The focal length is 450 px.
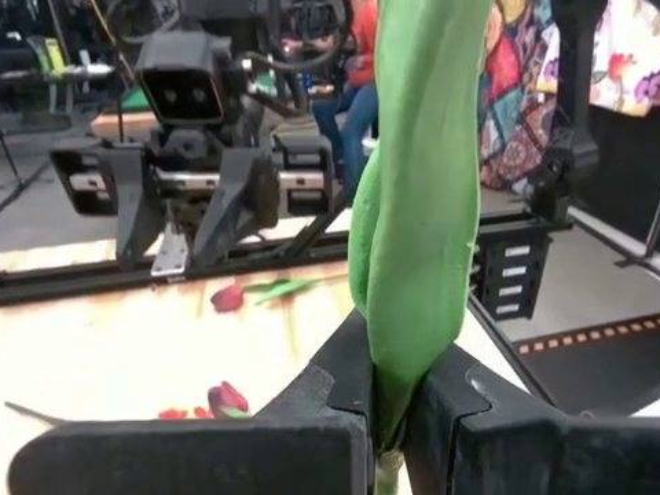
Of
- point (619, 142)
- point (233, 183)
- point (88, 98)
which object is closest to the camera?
point (233, 183)

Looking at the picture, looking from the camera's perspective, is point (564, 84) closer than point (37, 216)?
Yes

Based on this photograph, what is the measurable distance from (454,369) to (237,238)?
21.0 cm

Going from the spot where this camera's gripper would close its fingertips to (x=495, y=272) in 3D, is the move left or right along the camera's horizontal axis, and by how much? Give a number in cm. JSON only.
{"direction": "right", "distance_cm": 28.9}

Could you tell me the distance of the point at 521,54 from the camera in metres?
2.944

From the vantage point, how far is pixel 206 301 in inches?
25.89

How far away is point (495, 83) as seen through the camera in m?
3.239

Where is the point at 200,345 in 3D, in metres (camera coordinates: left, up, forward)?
(0.167, -0.127, 0.574)

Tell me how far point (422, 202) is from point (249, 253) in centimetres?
68.9

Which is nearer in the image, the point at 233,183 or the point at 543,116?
the point at 233,183

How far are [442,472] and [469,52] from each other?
0.061m

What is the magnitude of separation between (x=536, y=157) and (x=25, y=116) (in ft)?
14.398

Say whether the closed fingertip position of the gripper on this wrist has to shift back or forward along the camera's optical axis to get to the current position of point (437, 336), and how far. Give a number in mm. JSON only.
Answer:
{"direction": "back", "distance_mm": 31}

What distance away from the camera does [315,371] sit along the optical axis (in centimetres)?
7.2

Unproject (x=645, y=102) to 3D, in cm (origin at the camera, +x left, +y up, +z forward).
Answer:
(-153.6, 70.6, 211.1)

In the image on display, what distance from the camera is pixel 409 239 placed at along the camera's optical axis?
0.240 feet

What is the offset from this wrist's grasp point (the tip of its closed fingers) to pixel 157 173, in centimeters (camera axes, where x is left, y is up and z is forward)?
(12.5, 6.8, 18.2)

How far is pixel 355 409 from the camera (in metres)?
0.060

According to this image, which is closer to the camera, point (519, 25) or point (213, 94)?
point (213, 94)

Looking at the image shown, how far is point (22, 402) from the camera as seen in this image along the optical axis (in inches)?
19.79

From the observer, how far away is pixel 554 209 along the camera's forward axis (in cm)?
78.3

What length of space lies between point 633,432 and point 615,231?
301.7 cm

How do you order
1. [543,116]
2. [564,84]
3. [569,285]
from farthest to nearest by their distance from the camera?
[543,116] → [569,285] → [564,84]

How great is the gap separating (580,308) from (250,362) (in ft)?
6.304

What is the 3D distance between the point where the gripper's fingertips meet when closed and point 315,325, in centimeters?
49.8

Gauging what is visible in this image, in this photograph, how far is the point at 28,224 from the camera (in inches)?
116.66

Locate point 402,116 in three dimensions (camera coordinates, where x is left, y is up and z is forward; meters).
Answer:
(-0.011, 0.020, 0.067)
